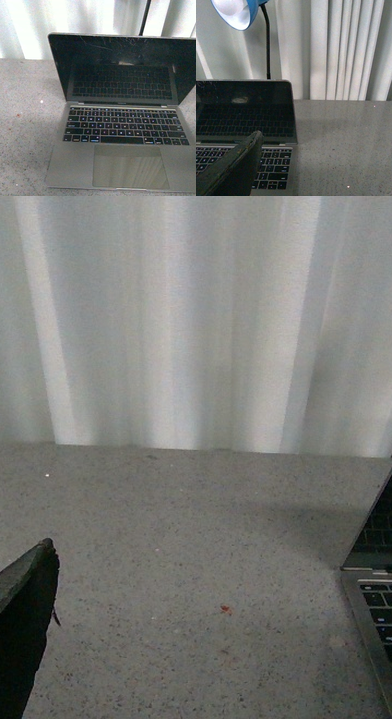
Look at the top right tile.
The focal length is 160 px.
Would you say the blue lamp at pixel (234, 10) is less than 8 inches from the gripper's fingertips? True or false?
False.
